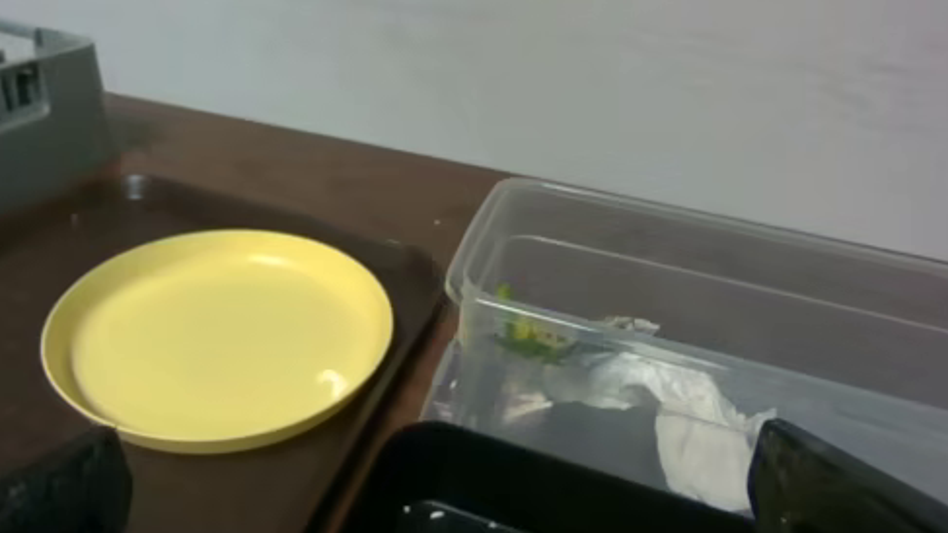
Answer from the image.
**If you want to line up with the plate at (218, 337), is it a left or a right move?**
left

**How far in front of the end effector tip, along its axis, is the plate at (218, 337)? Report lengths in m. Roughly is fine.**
0.24

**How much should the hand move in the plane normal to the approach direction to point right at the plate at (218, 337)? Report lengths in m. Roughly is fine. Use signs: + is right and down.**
[-0.12, 0.13]

